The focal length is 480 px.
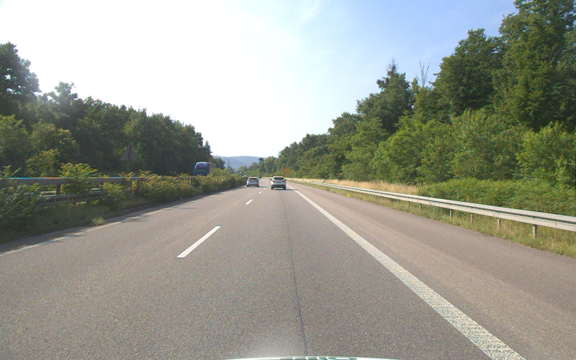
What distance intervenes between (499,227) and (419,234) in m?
2.34

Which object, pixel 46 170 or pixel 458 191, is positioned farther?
pixel 46 170

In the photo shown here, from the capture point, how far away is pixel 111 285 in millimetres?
6868

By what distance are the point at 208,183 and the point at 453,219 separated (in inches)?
1088

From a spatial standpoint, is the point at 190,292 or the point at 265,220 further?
the point at 265,220

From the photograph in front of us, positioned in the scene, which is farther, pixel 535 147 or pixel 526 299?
pixel 535 147

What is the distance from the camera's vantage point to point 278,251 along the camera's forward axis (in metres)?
10.2

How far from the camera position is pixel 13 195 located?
12.5 metres

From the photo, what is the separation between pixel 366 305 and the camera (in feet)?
19.2

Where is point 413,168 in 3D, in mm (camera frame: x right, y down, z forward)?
(12198, -843, 48934)

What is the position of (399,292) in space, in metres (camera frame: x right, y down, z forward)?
(1.46, 1.51, 6.62)

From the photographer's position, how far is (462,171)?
101 ft

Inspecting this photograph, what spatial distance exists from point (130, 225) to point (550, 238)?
11743 mm

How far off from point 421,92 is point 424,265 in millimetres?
58348

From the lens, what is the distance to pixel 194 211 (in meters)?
21.6

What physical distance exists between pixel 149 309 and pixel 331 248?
584 cm

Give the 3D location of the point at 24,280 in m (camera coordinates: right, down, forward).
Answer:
(-3.99, 1.46, 7.21)

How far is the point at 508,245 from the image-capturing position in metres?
11.7

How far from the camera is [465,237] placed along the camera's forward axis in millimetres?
13018

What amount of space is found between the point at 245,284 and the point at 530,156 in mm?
24327

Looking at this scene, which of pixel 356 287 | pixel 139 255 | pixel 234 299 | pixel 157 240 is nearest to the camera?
pixel 234 299

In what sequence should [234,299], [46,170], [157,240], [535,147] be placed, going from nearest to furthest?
1. [234,299]
2. [157,240]
3. [535,147]
4. [46,170]

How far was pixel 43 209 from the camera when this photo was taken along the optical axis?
13.3 meters
